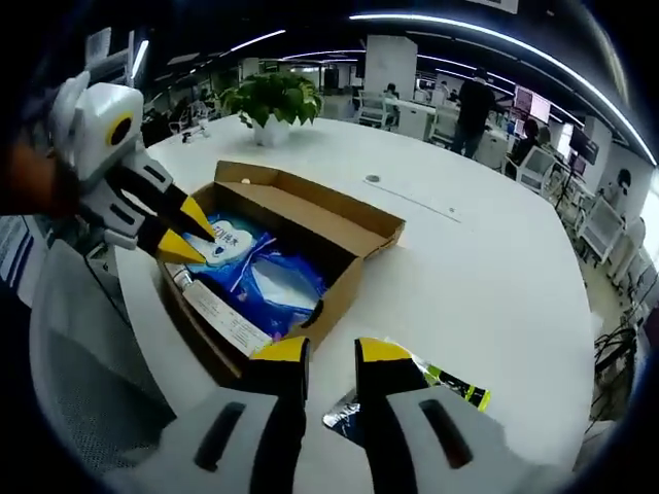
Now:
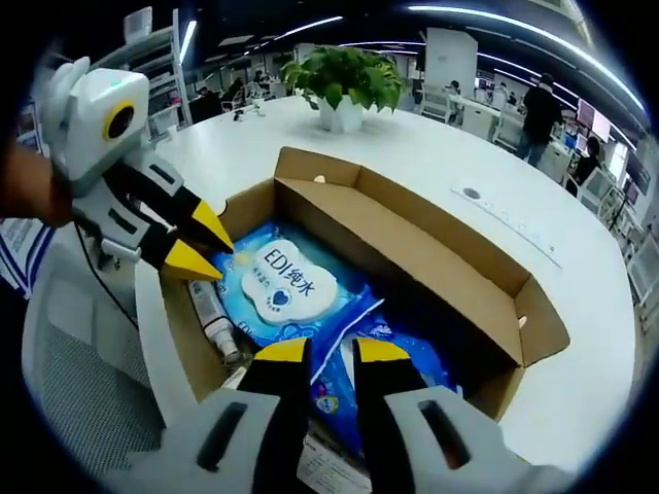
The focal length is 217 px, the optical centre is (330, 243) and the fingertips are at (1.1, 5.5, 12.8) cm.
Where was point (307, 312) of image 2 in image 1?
[234, 254]
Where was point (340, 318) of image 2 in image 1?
[250, 251]
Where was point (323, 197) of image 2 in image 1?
[249, 192]
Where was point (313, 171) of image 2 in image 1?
[241, 176]
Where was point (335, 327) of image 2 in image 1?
[246, 256]
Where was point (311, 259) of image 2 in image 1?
[238, 228]
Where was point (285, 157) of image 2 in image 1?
[221, 168]
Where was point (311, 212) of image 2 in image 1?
[241, 201]
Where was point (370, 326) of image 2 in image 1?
[267, 253]
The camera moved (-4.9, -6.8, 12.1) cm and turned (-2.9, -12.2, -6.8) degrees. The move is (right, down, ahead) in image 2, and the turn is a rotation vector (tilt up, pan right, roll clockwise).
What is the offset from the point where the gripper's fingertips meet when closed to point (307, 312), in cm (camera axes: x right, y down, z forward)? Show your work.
Same point in image 1: (234, 254)
Lens distortion: small
Without the rotation = (234, 254) rotated by (2.9, 12.2, 6.8) degrees = (285, 235)
Shift in y = 235 - 312 = -77 px
Pixels from centre = 235 - 243 = -8 px
Depth = (focal length * move down - pixels from centre * move ahead) / shift = (217 * (-6.8) - (-8) * 12.1) / (-77) = (-1475.6 - (-96.8)) / (-77) = -1378.8 / (-77) = 17.9 cm
Right of the camera ≈ -2.0 cm
Down from the camera ≈ 5.9 cm
Offset = (right, down, depth) - fingertips = (-2.0, 5.9, 17.9) - (1.1, 5.5, 12.8) = (-3.1, 0.4, 5.1) cm
Between the fingers? no
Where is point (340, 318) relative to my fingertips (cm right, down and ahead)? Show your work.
Same point in image 1: (250, 251)
Lens distortion: small
Without the rotation = (250, 251) rotated by (2.9, 12.2, 6.8) degrees = (300, 233)
Shift in y = 233 - 318 = -85 px
Pixels from centre = 233 - 243 = -10 px
Depth = (focal length * move down - pixels from centre * move ahead) / shift = (217 * (-6.8) - (-10) * 12.1) / (-85) = (-1475.6 - (-121)) / (-85) = -1354.6 / (-85) = 15.9 cm
Right of the camera ≈ 0.8 cm
Down from the camera ≈ 5.8 cm
Offset = (right, down, depth) - fingertips = (0.8, 5.8, 15.9) - (1.1, 5.5, 12.8) = (-0.3, 0.3, 3.1) cm
Between the fingers? no
